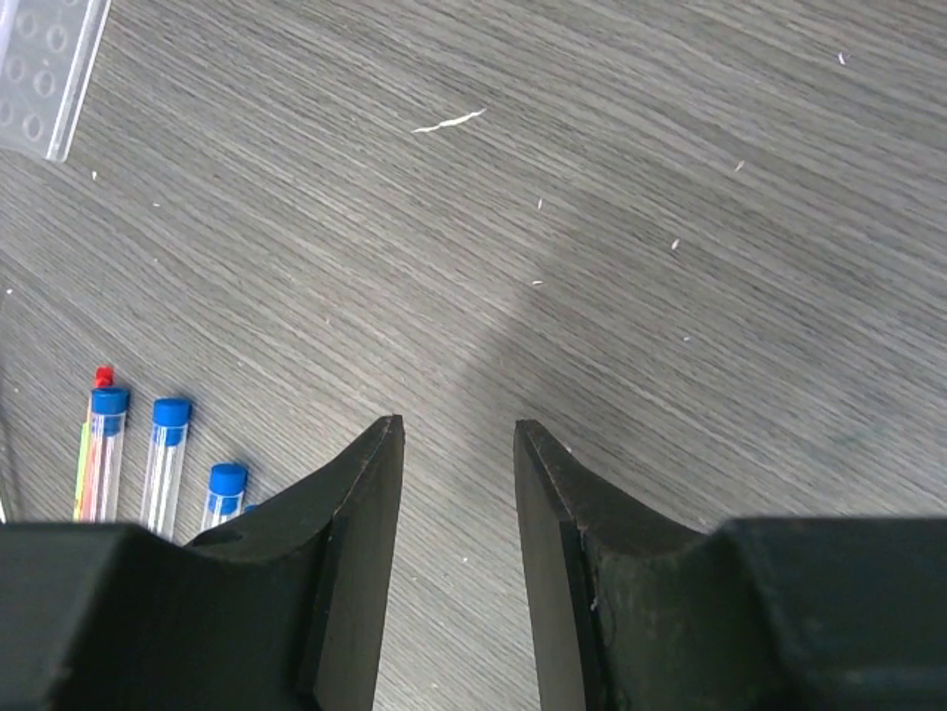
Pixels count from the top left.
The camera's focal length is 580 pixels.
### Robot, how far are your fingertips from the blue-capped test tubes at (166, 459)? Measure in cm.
Approximately 14.4 cm.

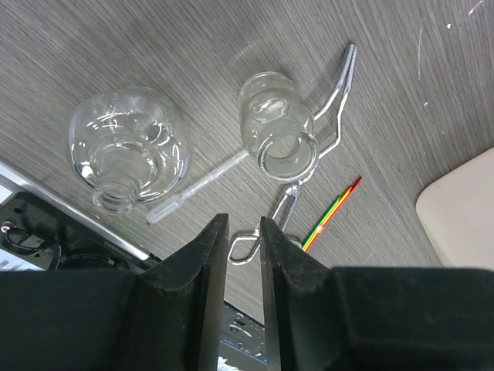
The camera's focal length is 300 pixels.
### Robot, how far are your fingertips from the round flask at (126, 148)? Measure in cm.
Approximately 7.8 cm.

